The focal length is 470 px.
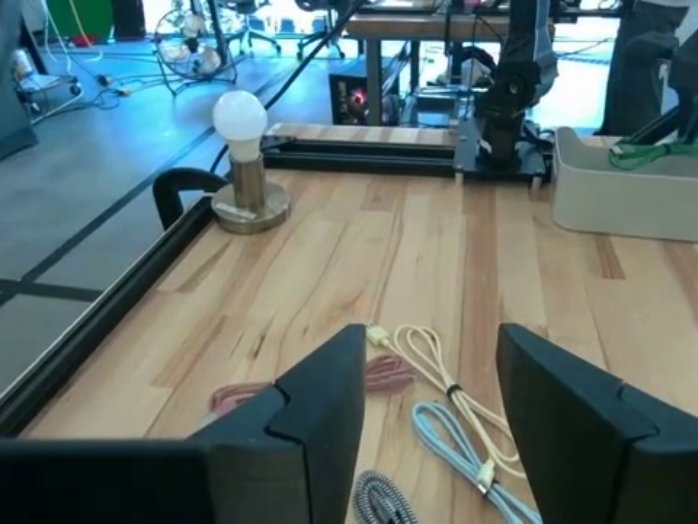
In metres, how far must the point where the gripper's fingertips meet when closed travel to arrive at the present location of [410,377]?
0.287

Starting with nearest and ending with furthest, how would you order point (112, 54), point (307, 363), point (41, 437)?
point (307, 363)
point (41, 437)
point (112, 54)

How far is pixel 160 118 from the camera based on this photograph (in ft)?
12.071

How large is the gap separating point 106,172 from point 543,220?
2.950 metres

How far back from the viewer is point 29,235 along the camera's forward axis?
7.854ft

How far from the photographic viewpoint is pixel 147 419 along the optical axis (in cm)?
37.6

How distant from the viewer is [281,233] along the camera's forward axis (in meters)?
0.585

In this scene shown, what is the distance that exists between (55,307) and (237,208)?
166.2 centimetres

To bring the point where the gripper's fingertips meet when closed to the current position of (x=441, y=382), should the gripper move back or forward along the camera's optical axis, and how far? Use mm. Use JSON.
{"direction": "forward", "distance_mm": 273}

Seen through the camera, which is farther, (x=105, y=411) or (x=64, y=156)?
(x=64, y=156)

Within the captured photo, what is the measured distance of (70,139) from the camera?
343.4 centimetres

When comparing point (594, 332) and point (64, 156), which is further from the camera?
point (64, 156)

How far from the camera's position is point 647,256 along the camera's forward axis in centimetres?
49.1

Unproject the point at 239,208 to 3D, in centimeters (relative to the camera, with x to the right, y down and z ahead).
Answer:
(-13.4, -6.5, 59.7)

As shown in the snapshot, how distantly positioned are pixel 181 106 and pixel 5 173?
1.339 m

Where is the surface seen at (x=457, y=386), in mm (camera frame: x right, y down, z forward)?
(86, 98, 365)

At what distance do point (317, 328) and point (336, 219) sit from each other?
20.0 centimetres

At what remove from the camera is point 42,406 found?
0.393 metres

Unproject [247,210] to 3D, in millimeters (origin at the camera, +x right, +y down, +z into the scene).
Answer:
(-123, -63, 596)

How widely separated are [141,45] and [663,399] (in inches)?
206.96

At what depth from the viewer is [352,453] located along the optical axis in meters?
0.091

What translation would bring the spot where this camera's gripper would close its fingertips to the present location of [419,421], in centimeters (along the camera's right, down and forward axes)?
(3.2, 9.7, 23.5)

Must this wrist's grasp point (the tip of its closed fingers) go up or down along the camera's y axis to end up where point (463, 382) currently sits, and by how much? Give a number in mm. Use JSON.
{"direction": "down", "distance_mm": 78}

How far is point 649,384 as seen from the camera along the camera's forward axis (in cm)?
35.7

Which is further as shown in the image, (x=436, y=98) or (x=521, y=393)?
(x=436, y=98)

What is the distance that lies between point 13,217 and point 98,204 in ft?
1.283

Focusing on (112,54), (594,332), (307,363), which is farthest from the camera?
(112,54)
